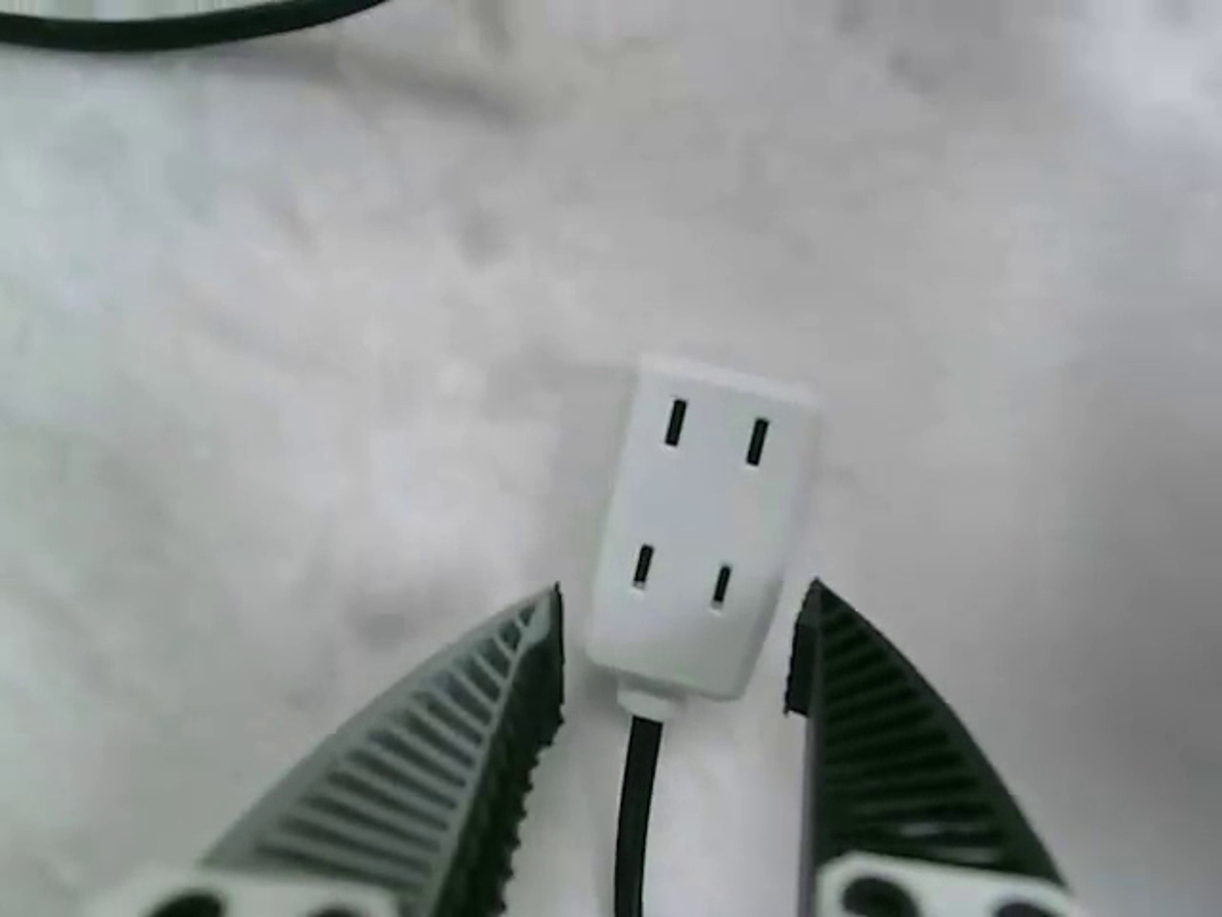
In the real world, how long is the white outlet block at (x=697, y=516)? roughly 4.7 centimetres
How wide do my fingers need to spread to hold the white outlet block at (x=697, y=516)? roughly 2.7 centimetres
